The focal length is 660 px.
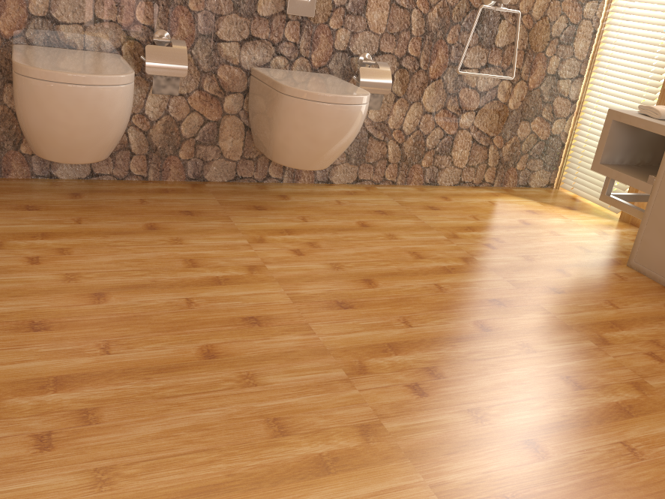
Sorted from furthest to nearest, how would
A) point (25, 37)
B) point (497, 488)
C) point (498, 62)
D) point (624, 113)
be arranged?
point (498, 62) > point (624, 113) > point (25, 37) > point (497, 488)

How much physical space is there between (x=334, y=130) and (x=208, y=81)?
23.9 inches

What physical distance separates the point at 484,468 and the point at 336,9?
205 cm

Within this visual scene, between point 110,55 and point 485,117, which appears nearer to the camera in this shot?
point 110,55

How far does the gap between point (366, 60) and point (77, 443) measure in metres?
2.07

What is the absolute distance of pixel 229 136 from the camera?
282 centimetres

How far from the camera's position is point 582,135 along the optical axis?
352 cm

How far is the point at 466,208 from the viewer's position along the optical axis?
3.11 metres

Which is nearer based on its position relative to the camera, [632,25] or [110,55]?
[110,55]

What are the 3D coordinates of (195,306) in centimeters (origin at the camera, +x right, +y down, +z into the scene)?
(-38, 16, 185)

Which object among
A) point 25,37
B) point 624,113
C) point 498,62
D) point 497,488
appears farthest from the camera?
point 498,62

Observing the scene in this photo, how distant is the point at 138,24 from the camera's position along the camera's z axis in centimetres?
250

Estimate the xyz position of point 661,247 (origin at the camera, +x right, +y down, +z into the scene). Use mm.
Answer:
(1265, -6, 2540)

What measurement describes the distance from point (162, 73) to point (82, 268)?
0.87 m

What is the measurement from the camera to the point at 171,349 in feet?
5.36

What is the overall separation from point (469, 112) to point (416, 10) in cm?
59

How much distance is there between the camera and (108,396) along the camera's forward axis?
4.68 ft

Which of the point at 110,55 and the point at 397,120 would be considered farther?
the point at 397,120

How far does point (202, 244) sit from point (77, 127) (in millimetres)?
541

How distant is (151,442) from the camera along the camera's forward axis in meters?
1.31

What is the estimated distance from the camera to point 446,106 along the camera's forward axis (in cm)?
319

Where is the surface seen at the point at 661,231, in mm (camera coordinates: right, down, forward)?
(1264, -69, 2538)

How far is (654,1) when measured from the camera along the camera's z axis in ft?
10.2
